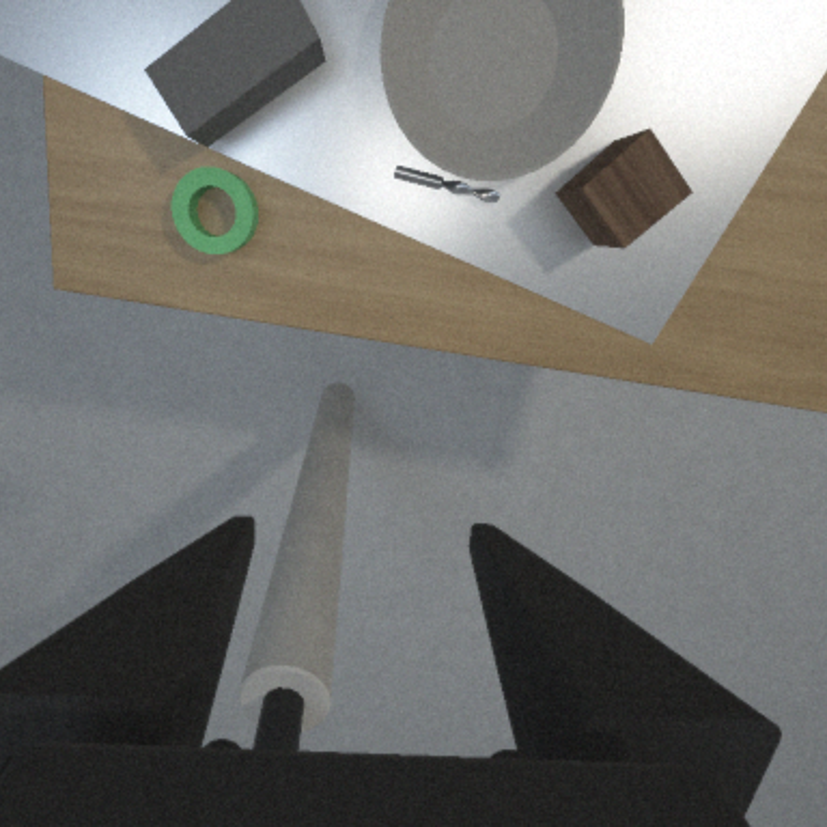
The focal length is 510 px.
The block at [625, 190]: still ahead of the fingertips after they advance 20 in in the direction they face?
no
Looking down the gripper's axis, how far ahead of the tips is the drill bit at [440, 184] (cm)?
I'd say 26.2 cm.
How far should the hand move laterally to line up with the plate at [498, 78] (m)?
Should be 0.084 m to the right.
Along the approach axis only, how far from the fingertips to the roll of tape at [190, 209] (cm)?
25.9 cm in the pointing direction.
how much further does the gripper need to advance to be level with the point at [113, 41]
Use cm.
Estimated 27.4 cm.
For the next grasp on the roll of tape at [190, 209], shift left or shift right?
My answer: left.
